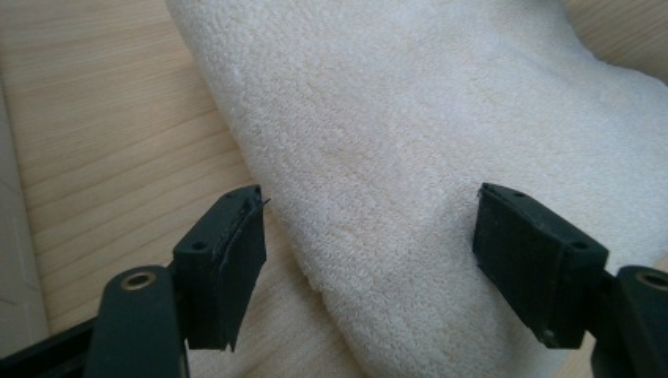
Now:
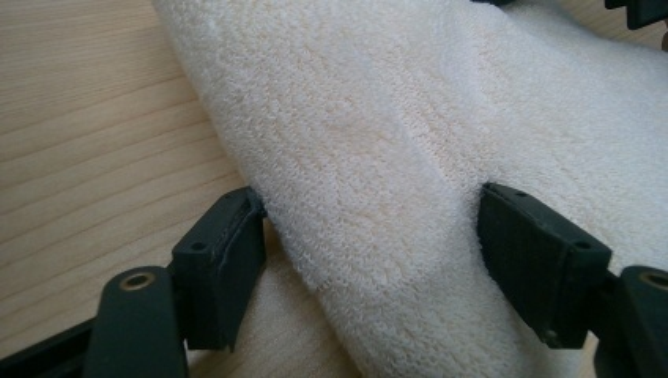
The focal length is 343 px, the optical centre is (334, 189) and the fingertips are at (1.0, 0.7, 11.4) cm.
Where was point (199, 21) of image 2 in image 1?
[227, 69]
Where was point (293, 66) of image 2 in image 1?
[298, 102]
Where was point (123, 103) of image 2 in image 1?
[169, 136]
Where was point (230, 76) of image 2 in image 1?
[251, 113]
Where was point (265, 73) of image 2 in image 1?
[277, 109]
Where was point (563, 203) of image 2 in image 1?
[555, 205]
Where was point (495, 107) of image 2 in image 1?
[479, 127]
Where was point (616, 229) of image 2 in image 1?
[599, 232]
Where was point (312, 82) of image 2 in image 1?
[313, 115]
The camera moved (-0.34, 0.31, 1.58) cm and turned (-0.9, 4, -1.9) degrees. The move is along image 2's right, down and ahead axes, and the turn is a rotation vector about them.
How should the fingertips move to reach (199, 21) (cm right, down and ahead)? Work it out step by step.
In image 1: (227, 69)
Lens distortion: small
Without the rotation = (227, 69) rotated by (0.9, -4, 1.9) degrees = (204, 56)
Shift in y = 56 - 21 = 35 px
Pixels from centre = 56 - 189 = -133 px
Depth = (focal length * move down - pixels from centre * move ahead) / shift = (343 * 0.31 - (-133) * 1.58) / 35 = (106.33 - (-210.14)) / 35 = 316.47 / 35 = 9.0 cm
Right of the camera = (x - centre x) * depth / focal length = (199 - 334) * 9.0 / 343 = -3.5 cm
Down from the camera = (y - centre y) * depth / focal length = (21 - 189) * 9.0 / 343 = -4.4 cm
From the fingertips = (right, down, depth) - fingertips = (-3.5, -4.4, 9.0) - (1.0, 0.7, 11.4) = (-4.5, -5.1, -2.4) cm
Is that point where the fingertips would close? no
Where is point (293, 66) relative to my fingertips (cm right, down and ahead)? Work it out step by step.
In image 1: (298, 102)
Lens distortion: small
Without the rotation = (298, 102) rotated by (0.9, -4, 1.9) degrees = (276, 94)
Shift in y = 94 - 66 = 28 px
Pixels from centre = 94 - 189 = -95 px
Depth = (focal length * move down - pixels from centre * move ahead) / shift = (343 * 0.31 - (-95) * 1.58) / 28 = (106.33 - (-150.1)) / 28 = 256.43 / 28 = 9.2 cm
Right of the camera = (x - centre x) * depth / focal length = (293 - 334) * 9.2 / 343 = -1.1 cm
Down from the camera = (y - centre y) * depth / focal length = (66 - 189) * 9.2 / 343 = -3.3 cm
From the fingertips = (right, down, depth) - fingertips = (-1.1, -3.3, 9.2) - (1.0, 0.7, 11.4) = (-2.1, -4.0, -2.2) cm
Is that point where the fingertips would close? no
